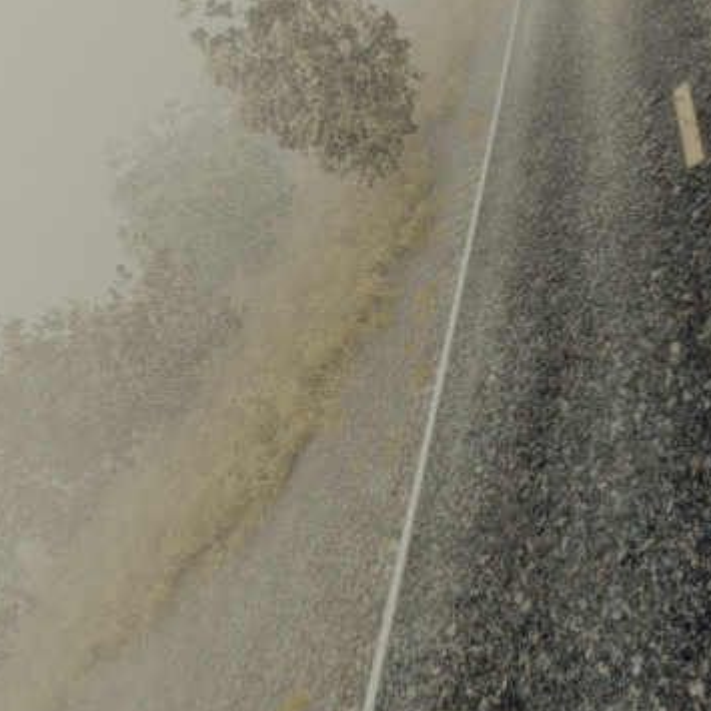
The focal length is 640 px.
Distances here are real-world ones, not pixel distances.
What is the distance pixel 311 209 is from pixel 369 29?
1141 centimetres

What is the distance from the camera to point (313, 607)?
25.7ft

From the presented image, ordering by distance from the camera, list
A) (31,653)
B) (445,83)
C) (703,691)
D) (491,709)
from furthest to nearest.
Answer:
1. (31,653)
2. (445,83)
3. (491,709)
4. (703,691)

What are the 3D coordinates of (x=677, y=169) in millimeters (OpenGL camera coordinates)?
(3067, 1770, -5670)

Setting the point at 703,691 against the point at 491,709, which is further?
the point at 491,709

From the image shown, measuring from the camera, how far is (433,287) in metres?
9.77

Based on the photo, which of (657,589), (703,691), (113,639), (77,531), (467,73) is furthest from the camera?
(77,531)

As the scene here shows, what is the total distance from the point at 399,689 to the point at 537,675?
1552mm

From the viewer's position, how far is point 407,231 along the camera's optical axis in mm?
11461

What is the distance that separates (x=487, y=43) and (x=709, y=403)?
571 inches

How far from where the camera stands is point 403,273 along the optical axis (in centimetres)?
1137

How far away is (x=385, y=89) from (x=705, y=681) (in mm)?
11028

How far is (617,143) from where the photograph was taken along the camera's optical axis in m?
6.86

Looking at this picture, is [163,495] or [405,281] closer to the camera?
[405,281]

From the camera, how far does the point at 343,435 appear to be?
9.71 meters

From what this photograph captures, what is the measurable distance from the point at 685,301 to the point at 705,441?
124cm

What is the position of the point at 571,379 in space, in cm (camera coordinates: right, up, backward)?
(187, -18, -551)

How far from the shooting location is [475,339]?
7457 millimetres

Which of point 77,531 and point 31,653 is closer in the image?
point 31,653

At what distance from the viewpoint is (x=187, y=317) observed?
62.4 ft

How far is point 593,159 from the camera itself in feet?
23.5

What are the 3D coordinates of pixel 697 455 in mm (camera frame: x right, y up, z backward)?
(2176, -612, -4067)

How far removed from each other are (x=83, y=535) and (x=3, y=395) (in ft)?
15.5
